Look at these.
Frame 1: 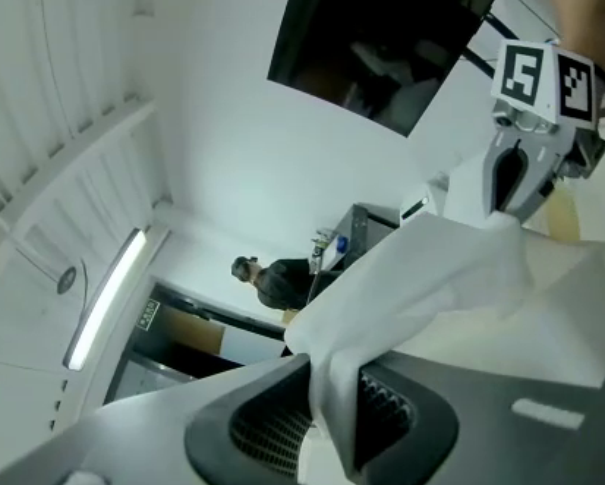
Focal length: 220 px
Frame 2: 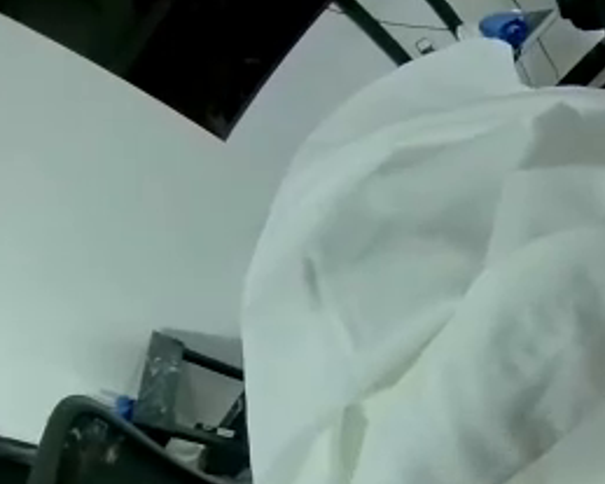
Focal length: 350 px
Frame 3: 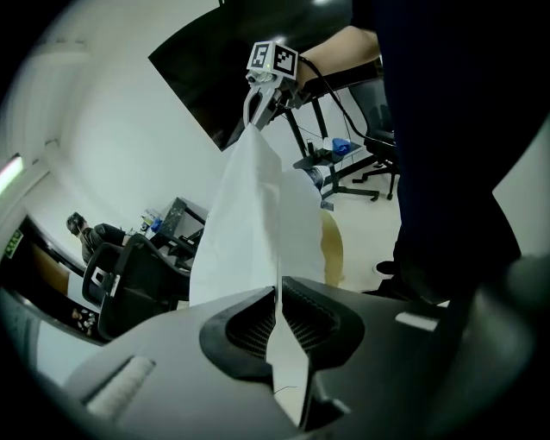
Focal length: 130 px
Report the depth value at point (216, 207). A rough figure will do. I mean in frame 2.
5 feet
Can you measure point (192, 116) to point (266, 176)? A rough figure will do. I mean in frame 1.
3 feet
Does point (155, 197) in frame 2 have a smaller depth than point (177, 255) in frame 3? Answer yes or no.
yes
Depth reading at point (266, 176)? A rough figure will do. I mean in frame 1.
6 feet
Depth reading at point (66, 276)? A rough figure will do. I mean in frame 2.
4 feet
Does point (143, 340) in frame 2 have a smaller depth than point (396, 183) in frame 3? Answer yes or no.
no
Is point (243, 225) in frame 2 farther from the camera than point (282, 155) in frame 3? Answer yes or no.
yes
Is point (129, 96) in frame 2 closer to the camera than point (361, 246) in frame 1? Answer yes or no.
yes
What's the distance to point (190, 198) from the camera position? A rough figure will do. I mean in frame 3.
4 feet
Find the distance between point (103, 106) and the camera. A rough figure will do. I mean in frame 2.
4 feet
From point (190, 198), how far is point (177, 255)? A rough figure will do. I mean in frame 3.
3 feet
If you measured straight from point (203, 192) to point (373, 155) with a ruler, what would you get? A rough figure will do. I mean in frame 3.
7 feet
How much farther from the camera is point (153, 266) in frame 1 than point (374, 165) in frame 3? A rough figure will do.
4 feet
